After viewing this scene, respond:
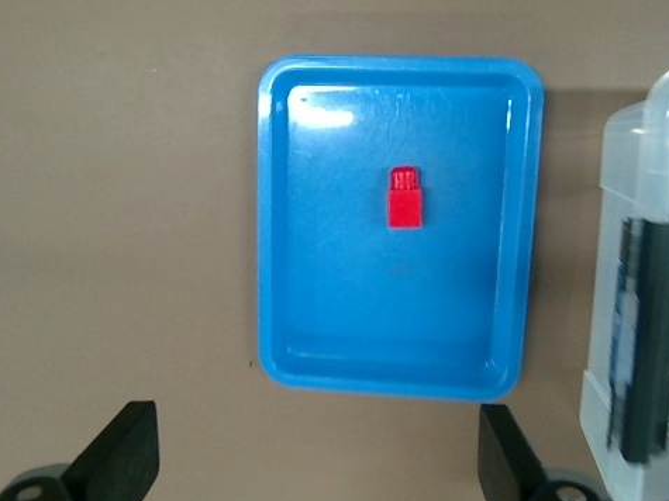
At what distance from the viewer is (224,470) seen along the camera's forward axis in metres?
0.642

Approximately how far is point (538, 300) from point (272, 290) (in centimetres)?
27.2

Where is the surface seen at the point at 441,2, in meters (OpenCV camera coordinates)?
(0.101, -0.235, 0.502)

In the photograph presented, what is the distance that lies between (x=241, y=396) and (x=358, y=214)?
24.5 centimetres

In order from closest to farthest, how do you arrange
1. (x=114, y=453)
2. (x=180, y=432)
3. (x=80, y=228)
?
(x=114, y=453)
(x=80, y=228)
(x=180, y=432)

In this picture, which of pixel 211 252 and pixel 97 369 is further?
pixel 97 369

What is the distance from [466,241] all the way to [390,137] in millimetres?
129

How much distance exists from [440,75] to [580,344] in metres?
0.307

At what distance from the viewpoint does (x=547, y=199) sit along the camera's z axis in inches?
20.80

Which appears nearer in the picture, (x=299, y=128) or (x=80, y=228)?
(x=299, y=128)

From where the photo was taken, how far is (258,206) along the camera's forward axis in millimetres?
542

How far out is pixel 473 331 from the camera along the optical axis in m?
0.565

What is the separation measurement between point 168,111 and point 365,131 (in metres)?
0.204

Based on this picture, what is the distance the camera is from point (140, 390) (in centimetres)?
63.3

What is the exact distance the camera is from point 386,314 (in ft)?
1.888

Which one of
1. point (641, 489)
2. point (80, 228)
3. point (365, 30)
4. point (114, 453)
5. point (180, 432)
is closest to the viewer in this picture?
point (114, 453)

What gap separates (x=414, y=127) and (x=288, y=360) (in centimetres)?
27.6

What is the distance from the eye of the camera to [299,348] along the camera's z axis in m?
0.595

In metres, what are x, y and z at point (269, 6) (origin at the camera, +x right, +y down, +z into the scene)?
(-0.063, -0.238, 0.523)

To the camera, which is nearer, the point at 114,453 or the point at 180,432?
the point at 114,453

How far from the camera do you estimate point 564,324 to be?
0.553 metres

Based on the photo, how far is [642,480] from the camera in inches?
15.83

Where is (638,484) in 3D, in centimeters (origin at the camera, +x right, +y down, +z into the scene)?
(22.5, 17.3, 39.9)
